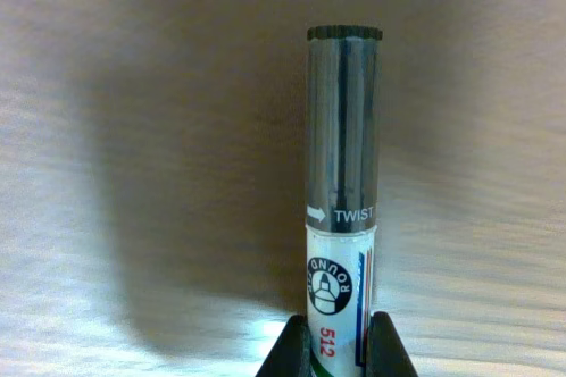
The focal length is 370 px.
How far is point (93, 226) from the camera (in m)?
0.086
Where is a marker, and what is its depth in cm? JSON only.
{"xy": [343, 44], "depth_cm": 6.6}
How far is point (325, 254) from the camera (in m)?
0.076
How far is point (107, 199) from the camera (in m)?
0.084
